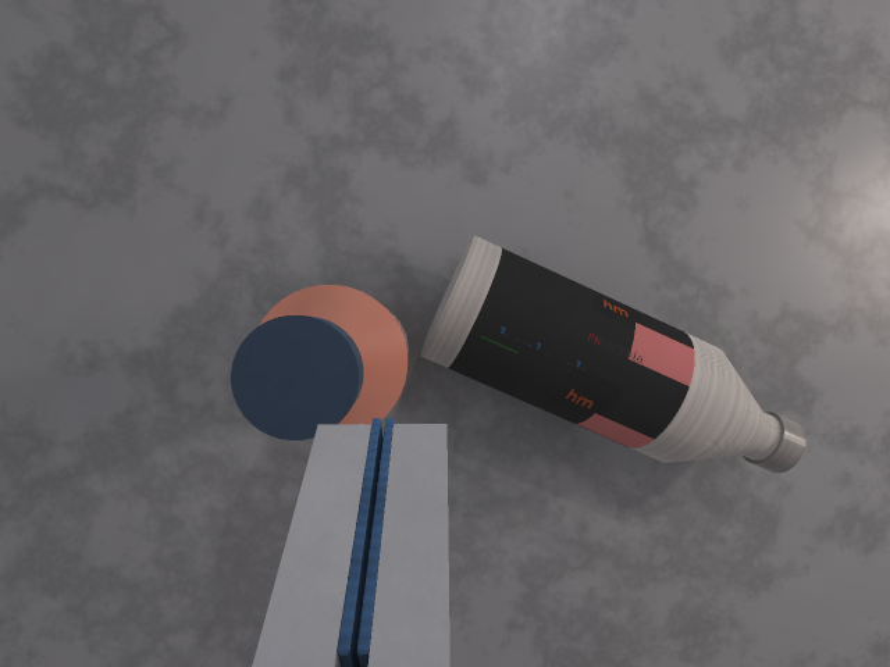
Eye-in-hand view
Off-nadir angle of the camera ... 4°
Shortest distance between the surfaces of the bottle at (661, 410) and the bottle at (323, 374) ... 0.6cm
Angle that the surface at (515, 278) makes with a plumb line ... 57°
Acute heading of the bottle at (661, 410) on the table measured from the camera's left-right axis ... 24°
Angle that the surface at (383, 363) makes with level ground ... 68°
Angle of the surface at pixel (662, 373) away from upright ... 80°
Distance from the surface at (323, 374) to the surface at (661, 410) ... 17.6cm
